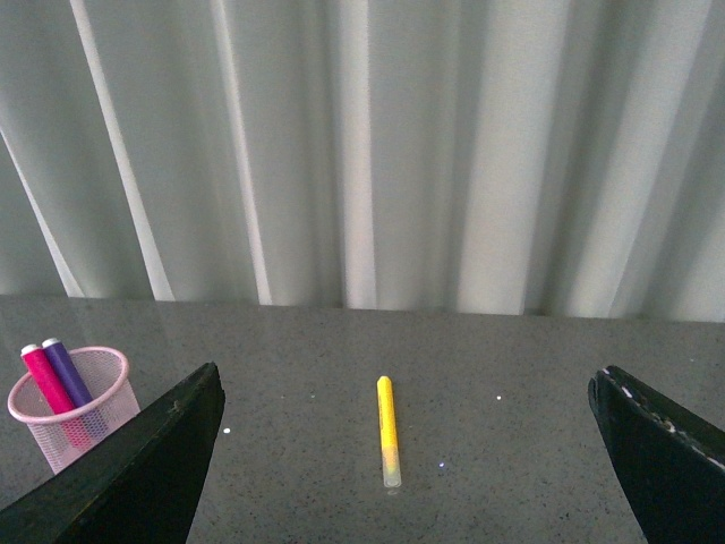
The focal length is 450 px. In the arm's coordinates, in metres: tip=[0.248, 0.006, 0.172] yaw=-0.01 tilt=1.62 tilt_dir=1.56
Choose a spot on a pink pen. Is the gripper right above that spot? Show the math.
Pink pen: pixel (49, 380)
Where the gripper would land: below the picture
Error right in the picture ≈ -0.282 m
Error up in the picture ≈ 0.220 m
Picture right, in the arm's axes = (cos(yaw), sin(yaw)) = (cos(-0.01), sin(-0.01)) = (1.000, -0.010)
Picture up, in the arm's axes = (-sin(yaw), cos(yaw)) = (0.010, 1.000)
Move = error right × picture right + error up × picture up = -0.282 × (1.000, -0.010) + 0.220 × (0.010, 1.000) = (-0.280, 0.223) m
New position = tip + move = (0.248, 0.006) + (-0.280, 0.223) = (-0.032, 0.229) m
Length of the move = √((-0.280)² + 0.223²) = 0.358 m
Lined up (within 0.02 m)? 0.358 ≥ 0.02, so no
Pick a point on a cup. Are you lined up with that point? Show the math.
Cup: pixel (62, 425)
Where the gripper would land: below the picture
Error right in the picture ≈ -0.250 m
Error up in the picture ≈ 0.180 m
Picture right, in the arm's axes = (cos(yaw), sin(yaw)) = (cos(-0.01), sin(-0.01)) = (1.000, -0.010)
Picture up, in the arm's axes = (-sin(yaw), cos(yaw)) = (0.010, 1.000)
Move = error right × picture right + error up × picture up = -0.250 × (1.000, -0.010) + 0.180 × (0.010, 1.000) = (-0.248, 0.182) m
New position = tip + move = (0.248, 0.006) + (-0.248, 0.182) = (0.000, 0.188) m
Length of the move = √((-0.248)² + 0.182²) = 0.308 m
Lined up (within 0.02 m)? 0.308 ≥ 0.02, so no
